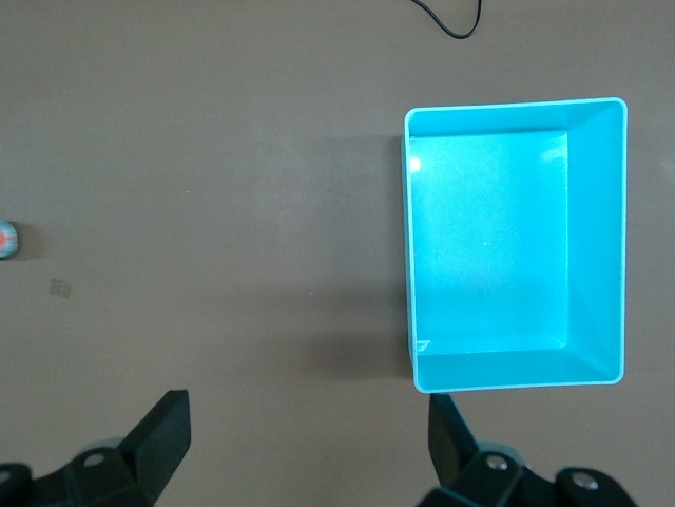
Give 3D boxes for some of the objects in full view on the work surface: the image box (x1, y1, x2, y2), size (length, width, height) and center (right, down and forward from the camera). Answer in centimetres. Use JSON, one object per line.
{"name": "blue plastic bin", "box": [403, 98, 628, 393], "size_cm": [32.1, 24.0, 10.1], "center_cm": [19.9, -0.6, 50.0]}

